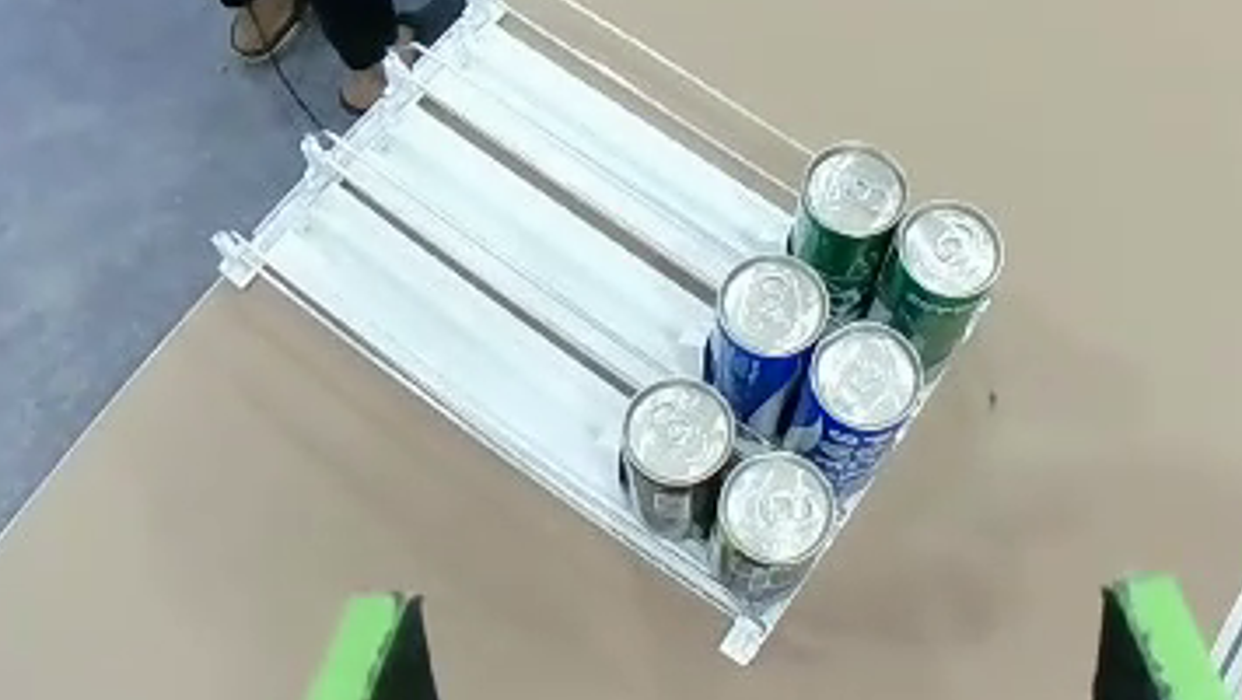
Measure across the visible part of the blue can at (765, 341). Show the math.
True size ≈ 4.5 cm
Opposite edges: (715, 321), (806, 358)
Apparent size = √((806 - 715)² + (358 - 321)²) = 98 px
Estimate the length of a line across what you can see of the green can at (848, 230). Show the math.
True size ≈ 4.5 cm
Opposite edges: (799, 213), (888, 245)
Apparent size = √((888 - 799)² + (245 - 213)²) = 95 px
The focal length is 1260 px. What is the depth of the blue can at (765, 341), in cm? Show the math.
Depth = focal length × true size / apparent size = 1260 × 4.5 / 98 = 57.9 cm
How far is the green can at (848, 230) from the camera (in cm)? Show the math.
Depth = focal length × true size / apparent size = 1260 × 4.5 / 95 = 59.7 cm
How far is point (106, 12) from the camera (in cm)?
182.6
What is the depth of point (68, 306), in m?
1.60
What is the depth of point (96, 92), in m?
1.76
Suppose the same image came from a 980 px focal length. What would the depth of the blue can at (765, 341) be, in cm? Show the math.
Depth = focal length × true size / apparent size = 980 × 4.5 / 98 = 45.0 cm
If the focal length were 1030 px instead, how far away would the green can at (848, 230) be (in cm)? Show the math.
Depth = focal length × true size / apparent size = 1030 × 4.5 / 95 = 48.8 cm
